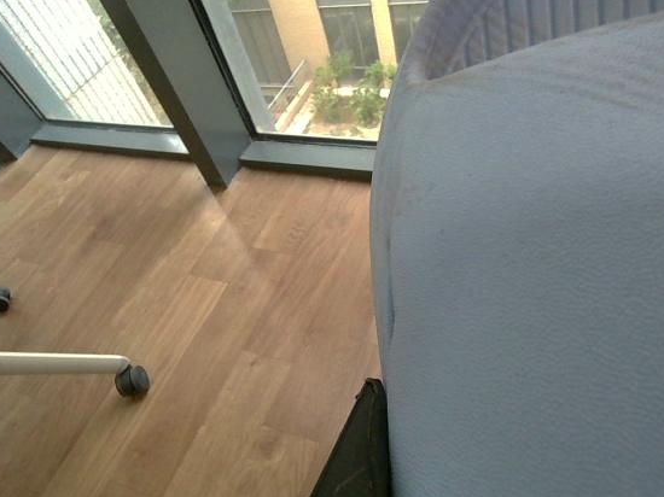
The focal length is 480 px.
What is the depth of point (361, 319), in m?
0.851
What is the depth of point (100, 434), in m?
0.828
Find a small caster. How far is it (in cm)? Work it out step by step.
Position in the image: (132, 383)
Opposite edges: (127, 367), (136, 395)
Size in the image = √((136 - 127)² + (395 - 367)²) = 29 px
Real size ≈ 5.2 cm
Depth = focal length · real size / size in the image = 480 · 5.2 / 29 = 86.1 cm
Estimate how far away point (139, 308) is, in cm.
99.6
